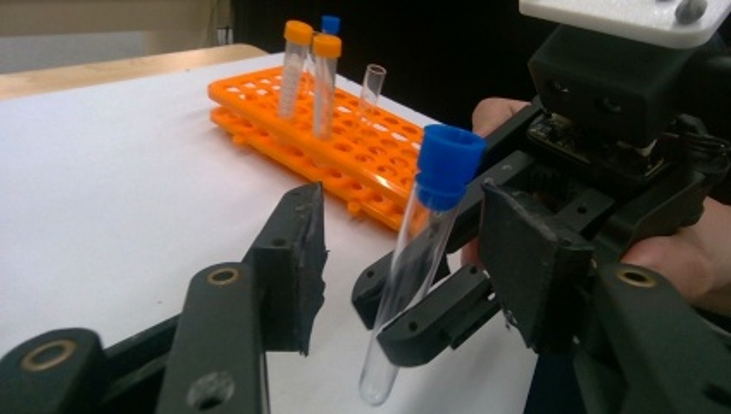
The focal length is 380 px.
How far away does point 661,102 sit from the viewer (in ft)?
0.40

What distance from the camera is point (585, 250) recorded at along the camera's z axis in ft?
0.23

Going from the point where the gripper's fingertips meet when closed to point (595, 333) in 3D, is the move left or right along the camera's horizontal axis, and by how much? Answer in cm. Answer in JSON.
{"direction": "right", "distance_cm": 3.2}

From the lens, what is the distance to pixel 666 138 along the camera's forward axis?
0.14m

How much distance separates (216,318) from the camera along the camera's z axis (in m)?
0.06

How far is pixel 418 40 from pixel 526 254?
1161 mm

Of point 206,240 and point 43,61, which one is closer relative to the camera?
point 206,240

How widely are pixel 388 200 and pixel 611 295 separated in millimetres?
260

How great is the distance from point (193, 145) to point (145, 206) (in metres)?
0.09

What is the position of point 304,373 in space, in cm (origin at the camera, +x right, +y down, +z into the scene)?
(-3.5, 9.5, 21.3)

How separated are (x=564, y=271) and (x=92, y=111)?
17.18 inches

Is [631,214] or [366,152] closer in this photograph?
[631,214]

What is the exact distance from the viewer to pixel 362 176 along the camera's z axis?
11.99 inches

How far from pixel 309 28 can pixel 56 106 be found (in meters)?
0.27

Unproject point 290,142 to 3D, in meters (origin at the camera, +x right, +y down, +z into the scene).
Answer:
(-0.065, -0.057, 0.328)

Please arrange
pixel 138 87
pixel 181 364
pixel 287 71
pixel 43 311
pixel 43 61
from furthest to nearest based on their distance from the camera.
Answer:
pixel 43 61 > pixel 138 87 > pixel 287 71 > pixel 43 311 > pixel 181 364

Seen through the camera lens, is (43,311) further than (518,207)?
Yes

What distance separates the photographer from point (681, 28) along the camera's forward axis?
10.4cm

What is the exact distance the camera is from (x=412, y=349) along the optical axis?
0.12m

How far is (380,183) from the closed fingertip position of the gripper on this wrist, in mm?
188

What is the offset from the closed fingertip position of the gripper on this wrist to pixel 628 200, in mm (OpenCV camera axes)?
(83, -4, 19)

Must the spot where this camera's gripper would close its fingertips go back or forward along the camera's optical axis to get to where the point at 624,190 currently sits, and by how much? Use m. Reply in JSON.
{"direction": "forward", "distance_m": 0.022}

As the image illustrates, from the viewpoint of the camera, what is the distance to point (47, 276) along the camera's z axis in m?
0.22

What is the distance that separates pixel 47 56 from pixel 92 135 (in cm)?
147.3

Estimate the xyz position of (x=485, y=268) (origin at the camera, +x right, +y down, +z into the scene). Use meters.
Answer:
(0.039, 0.020, 0.122)

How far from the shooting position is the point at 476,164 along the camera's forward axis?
9.4 cm

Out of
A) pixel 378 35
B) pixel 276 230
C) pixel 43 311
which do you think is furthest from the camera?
pixel 378 35
